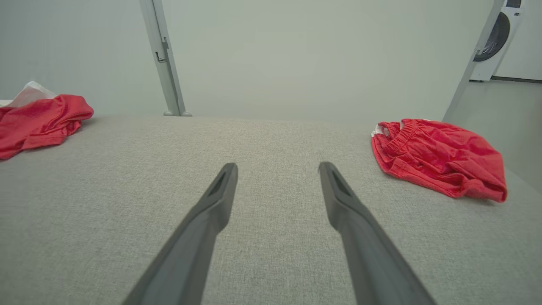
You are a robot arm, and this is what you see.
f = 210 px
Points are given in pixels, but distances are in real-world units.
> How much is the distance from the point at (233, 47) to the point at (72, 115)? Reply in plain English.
Going straight from the point at (233, 47) to the point at (72, 115) covers 0.441 m.
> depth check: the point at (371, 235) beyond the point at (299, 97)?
No
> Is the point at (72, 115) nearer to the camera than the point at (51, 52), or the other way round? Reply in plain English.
Of the point at (51, 52) and the point at (72, 115), nearest the camera position is the point at (72, 115).
